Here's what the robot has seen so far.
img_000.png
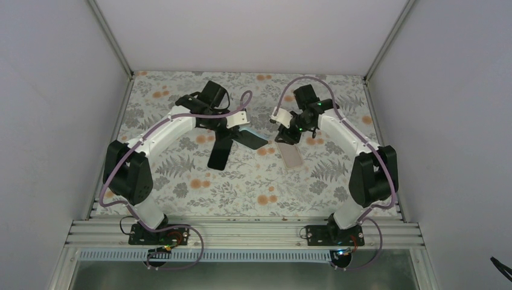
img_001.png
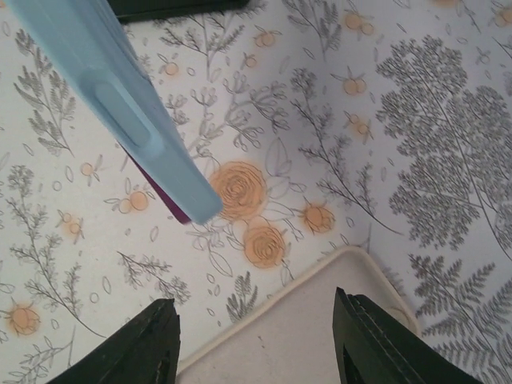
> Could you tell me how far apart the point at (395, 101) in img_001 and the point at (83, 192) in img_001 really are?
21.8 centimetres
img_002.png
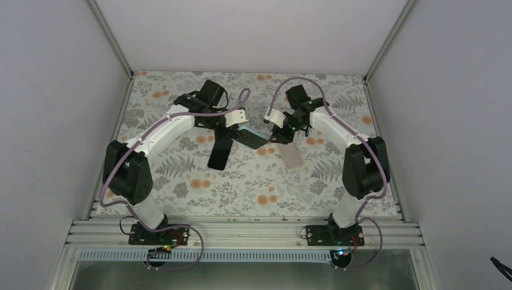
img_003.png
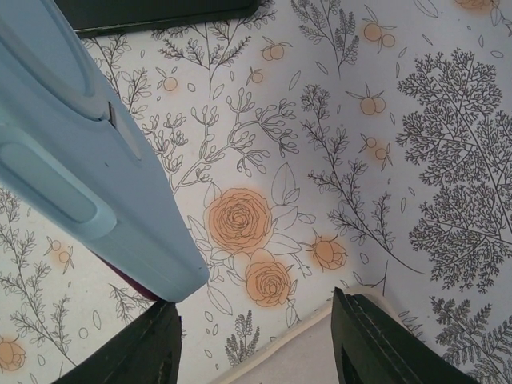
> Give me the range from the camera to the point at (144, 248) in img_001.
22.5 centimetres
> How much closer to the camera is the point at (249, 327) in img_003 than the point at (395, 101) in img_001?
3.2 centimetres
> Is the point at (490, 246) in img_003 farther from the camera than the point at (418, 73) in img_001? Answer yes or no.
no
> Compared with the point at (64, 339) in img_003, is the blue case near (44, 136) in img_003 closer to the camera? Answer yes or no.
yes
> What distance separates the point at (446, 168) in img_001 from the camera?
22.6 centimetres
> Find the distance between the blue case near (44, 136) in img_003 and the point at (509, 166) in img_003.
23.4 centimetres
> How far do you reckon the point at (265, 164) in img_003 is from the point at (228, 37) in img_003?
8.5 centimetres
